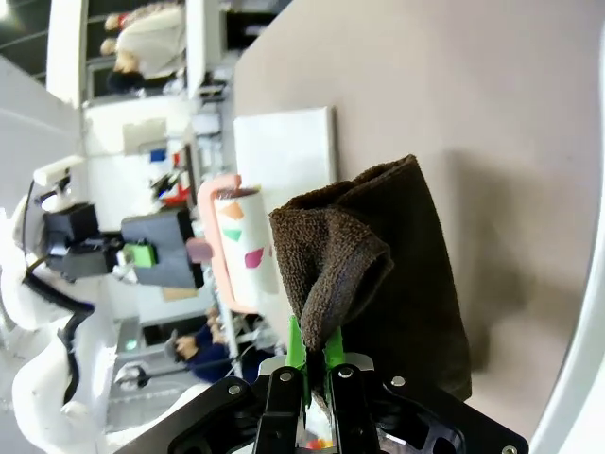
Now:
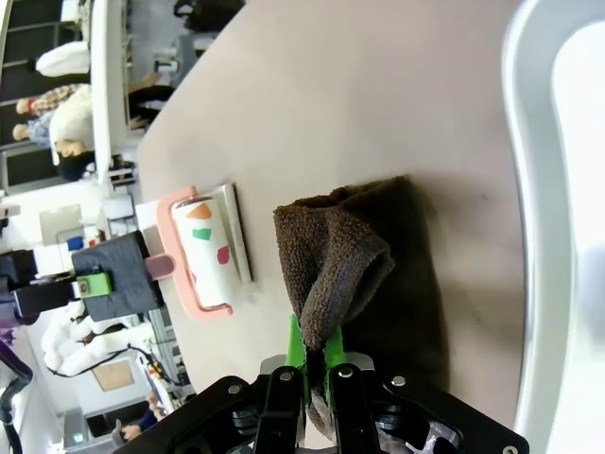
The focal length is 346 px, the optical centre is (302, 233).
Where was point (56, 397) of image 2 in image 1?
[116, 304]
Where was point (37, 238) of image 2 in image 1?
[118, 149]
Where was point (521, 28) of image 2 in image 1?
out of view
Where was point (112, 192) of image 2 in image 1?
[200, 108]
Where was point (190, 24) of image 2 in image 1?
out of view
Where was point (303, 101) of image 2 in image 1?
[415, 41]
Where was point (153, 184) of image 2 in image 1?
[249, 104]
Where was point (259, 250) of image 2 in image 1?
[352, 177]
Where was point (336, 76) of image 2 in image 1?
[449, 22]
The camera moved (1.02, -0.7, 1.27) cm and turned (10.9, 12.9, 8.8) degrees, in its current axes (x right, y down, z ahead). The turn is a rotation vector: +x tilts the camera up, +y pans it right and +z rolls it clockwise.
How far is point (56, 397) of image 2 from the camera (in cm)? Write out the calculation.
Match in image 1: (116, 304)
Lens distortion: too large to triangulate
Depth ≈ 396.7 cm
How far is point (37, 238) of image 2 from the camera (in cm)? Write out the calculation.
Match in image 1: (118, 149)
Lens distortion: too large to triangulate
Depth ≈ 407.5 cm
